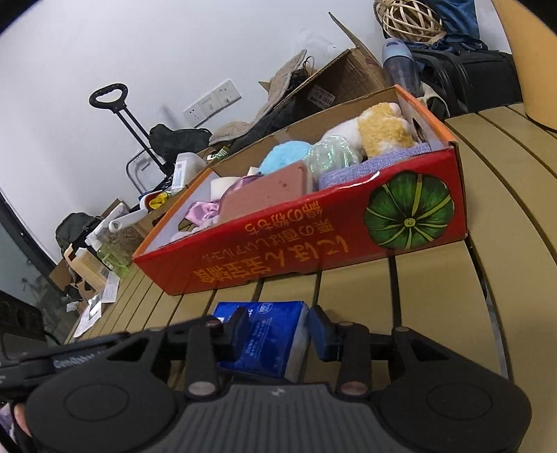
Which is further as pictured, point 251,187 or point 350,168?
point 251,187

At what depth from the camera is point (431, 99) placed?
0.300 m

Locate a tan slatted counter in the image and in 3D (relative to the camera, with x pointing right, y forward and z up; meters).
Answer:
[435, 289], at (0.093, 0.134, -0.023)

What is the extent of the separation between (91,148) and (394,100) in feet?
4.952

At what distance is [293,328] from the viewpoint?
0.132 metres

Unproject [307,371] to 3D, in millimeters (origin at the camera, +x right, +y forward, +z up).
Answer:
(15, 132, -67)

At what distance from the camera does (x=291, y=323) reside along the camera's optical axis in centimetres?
13.5

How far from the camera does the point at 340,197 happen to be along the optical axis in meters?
0.144

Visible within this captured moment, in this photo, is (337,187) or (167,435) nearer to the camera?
(167,435)

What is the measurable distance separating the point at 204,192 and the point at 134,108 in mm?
949

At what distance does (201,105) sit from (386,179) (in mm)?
998

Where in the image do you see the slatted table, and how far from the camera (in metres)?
[487,272], 0.118 metres

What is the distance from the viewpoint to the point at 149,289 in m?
0.369

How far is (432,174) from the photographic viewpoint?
11.8 centimetres

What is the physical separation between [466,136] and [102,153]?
1538mm

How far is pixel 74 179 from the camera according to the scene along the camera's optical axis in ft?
4.128

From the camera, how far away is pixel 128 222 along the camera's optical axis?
0.487 m

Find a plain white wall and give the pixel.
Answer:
(139, 45)

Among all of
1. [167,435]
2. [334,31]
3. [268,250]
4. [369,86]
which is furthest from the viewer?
[334,31]

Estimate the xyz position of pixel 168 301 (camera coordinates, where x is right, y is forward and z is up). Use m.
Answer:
(-0.141, 0.301, -0.064)
